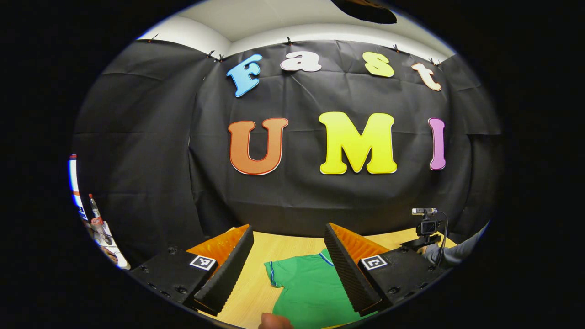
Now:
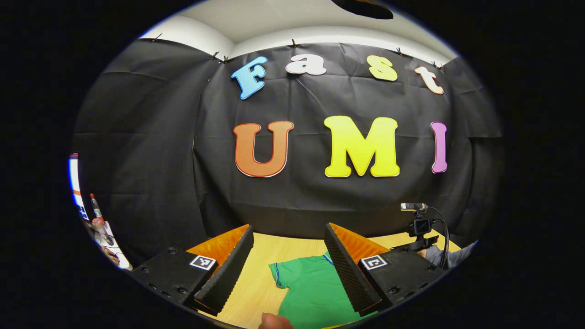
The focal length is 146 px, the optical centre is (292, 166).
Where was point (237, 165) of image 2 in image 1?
[232, 163]
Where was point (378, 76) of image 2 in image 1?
[374, 73]
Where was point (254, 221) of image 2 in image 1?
[250, 220]
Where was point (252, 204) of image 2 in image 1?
[247, 202]
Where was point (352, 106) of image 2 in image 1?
[348, 102]
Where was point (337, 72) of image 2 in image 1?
[332, 69]
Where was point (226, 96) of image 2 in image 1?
[221, 94]
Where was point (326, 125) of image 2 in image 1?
[321, 122]
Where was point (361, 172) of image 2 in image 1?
[357, 169]
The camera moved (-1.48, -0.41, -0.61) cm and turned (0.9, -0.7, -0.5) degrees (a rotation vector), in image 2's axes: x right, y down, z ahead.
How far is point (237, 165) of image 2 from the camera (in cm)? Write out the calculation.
Match in image 1: (232, 163)
Lens distortion: small
Without the rotation = (232, 163) rotated by (-0.9, 0.7, 0.5) degrees = (234, 165)
Parallax in x = 234 - 237 = -3 px, too small to triangulate
Estimated depth ~ 69.1 cm
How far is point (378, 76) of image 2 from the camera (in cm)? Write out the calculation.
Match in image 1: (374, 73)
Lens distortion: too large to triangulate
Estimated depth ~ 55.1 cm
